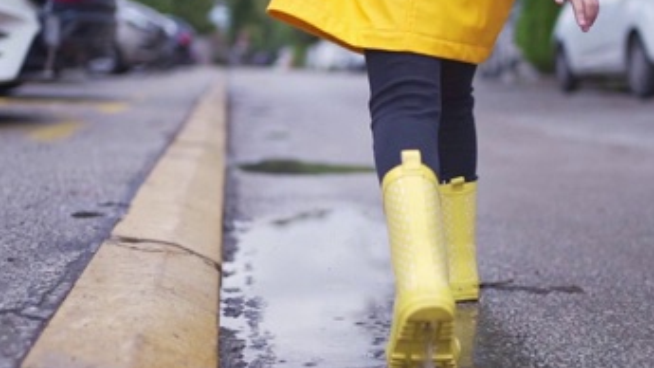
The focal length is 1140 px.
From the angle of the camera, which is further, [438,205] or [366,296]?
[366,296]

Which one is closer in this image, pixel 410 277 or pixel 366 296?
pixel 410 277

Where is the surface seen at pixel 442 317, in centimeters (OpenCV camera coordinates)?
(21, 25, 211)

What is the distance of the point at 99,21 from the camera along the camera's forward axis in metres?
9.80

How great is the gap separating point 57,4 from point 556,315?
7457 mm

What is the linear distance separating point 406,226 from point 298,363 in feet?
1.47

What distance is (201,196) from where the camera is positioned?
169 inches

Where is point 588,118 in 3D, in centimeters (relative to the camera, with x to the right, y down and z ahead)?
(215, -54, 928)

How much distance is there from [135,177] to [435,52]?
242cm

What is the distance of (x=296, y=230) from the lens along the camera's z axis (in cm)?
411

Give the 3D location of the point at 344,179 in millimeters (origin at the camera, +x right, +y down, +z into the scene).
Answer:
(84, -24, 5571)

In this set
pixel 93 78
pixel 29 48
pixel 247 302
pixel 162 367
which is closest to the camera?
pixel 162 367

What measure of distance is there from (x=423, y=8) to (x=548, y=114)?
311 inches

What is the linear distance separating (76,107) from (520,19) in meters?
10.1

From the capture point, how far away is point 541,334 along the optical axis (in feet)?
8.77

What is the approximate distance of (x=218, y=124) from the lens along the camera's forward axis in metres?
8.01

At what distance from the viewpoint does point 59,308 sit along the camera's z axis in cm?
240

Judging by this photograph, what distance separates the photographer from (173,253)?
3116 mm

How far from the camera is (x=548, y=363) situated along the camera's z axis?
244 cm

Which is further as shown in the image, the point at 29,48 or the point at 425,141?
the point at 29,48

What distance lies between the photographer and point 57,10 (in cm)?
945

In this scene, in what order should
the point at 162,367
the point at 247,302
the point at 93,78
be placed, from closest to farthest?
the point at 162,367
the point at 247,302
the point at 93,78

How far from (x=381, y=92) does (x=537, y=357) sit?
26.4 inches
